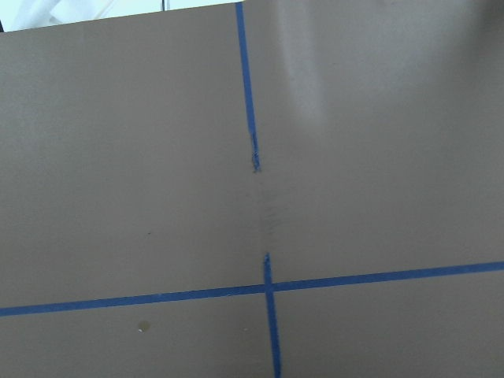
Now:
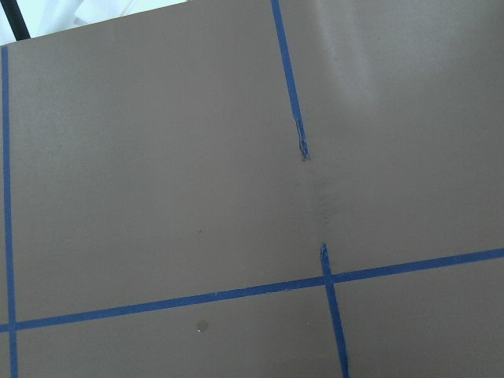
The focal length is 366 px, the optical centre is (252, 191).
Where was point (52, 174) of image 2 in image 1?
[8, 167]
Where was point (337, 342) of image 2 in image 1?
[272, 348]
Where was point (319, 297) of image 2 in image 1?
[258, 304]
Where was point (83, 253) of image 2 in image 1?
[31, 247]
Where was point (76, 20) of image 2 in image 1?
[52, 18]
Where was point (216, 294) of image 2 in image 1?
[159, 295]
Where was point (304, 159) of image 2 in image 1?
[255, 171]
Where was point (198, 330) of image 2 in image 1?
[139, 330]
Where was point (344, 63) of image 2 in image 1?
[300, 83]
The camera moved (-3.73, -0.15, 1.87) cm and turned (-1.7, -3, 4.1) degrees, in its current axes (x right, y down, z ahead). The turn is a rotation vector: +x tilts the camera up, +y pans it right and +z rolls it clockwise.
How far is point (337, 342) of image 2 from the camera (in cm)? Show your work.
Same point in image 1: (272, 348)
Lens distortion: small
With the camera's turn undone = (272, 348) rotated by (1.7, 3, -4.1) degrees = (302, 334)
Disparity in x = 302 − 337 = -35 px
Pixels from centre = 302 − 252 = 50 px
Depth = (focal length × move right − pixels from centre × move ahead) ÷ disparity = (366 × (-3.73) − 50 × 1.87) ÷ (-35) = (-1365.18 − 93.5) ÷ (-35) = -1458.68 ÷ (-35) = 41.7 cm
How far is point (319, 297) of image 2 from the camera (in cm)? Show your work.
Same point in image 1: (258, 304)
Lens distortion: small
With the camera's turn undone = (258, 304) rotated by (1.7, 3, -4.1) degrees = (285, 291)
Disparity in x = 285 − 319 = -34 px
Pixels from centre = 285 − 252 = 33 px
Depth = (focal length × move right − pixels from centre × move ahead) ÷ disparity = (366 × (-3.73) − 33 × 1.87) ÷ (-34) = (-1365.18 − 61.71) ÷ (-34) = -1426.89 ÷ (-34) = 42.0 cm
